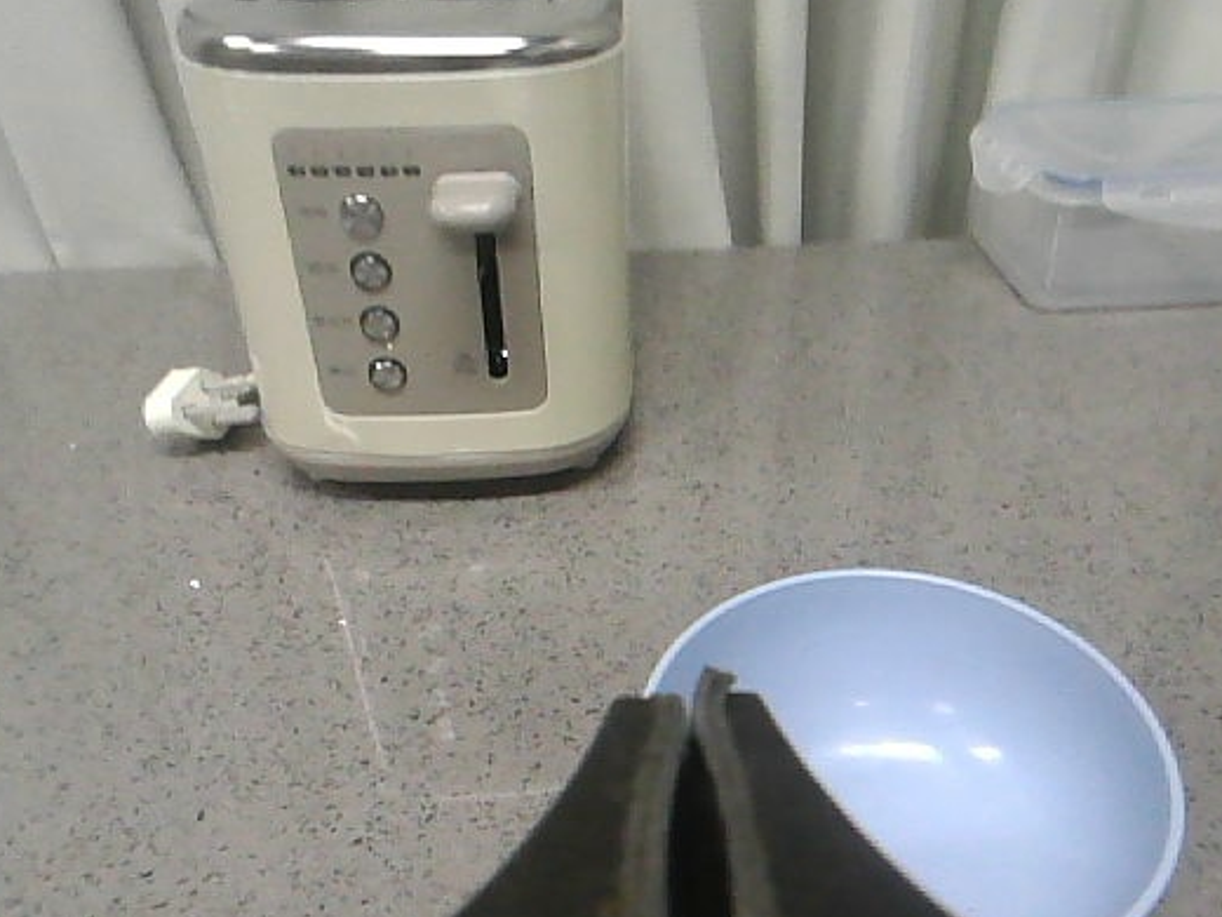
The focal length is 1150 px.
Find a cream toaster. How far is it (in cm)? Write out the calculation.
Position in the image: (412, 229)
Endpoints: (219, 238), (626, 238)
Size in the image = 626 - 219 = 407 px
Physical size ~ 14.3 cm
Distance from the camera = focal length * physical size / size in the image = 1150 * 14.3 / 407 = 40.4 cm
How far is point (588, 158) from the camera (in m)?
0.394
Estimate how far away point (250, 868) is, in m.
0.326
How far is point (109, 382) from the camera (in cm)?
54.8
